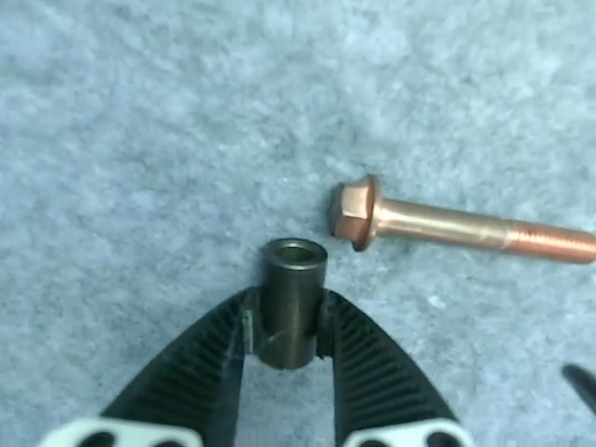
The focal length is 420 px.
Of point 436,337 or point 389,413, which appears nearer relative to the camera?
point 389,413

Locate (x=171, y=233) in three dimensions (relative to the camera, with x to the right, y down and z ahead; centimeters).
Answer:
(-4.0, 0.3, 12.3)

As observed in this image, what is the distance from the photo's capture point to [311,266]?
0.106 m

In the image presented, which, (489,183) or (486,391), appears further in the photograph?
(486,391)

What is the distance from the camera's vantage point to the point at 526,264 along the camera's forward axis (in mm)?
125

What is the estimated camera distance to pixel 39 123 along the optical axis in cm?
11.1

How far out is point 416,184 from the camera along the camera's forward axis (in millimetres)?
116

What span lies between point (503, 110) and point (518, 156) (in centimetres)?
1.4

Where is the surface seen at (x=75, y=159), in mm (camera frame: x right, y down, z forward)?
(-63, -18, 115)

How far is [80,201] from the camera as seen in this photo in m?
0.120

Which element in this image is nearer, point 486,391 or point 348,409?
point 348,409

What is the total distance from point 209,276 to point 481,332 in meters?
0.089

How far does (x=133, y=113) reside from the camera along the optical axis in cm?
10.9

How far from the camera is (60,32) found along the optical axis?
0.102m

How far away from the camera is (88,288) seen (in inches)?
5.19

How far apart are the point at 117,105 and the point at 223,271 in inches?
2.14

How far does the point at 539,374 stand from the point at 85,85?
16.3 centimetres

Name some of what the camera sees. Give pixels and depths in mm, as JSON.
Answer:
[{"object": "dark sleeve", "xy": [293, 290], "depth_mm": 107}, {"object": "copper bolt", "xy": [447, 226], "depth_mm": 110}]
